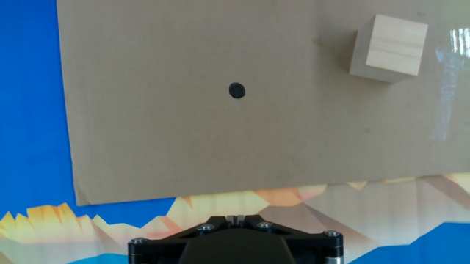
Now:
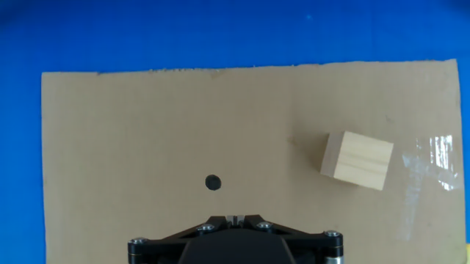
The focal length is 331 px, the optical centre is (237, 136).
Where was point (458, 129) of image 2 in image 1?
out of view
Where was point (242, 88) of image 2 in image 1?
out of view
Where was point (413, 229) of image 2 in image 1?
[448, 127]
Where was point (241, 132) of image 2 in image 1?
[263, 35]
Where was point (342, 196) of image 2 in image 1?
[373, 97]
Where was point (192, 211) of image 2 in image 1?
[217, 121]
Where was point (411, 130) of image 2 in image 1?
[445, 23]
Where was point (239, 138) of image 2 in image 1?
[261, 42]
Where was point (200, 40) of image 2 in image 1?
out of view
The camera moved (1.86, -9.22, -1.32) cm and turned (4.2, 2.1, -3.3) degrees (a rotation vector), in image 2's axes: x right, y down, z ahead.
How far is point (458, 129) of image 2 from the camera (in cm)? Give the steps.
Same point in image 1: out of view, so can't triangulate
Estimated depth ≈ 46.7 cm
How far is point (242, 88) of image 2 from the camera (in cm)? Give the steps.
Same point in image 1: out of view, so can't triangulate
Estimated depth ≈ 46.0 cm
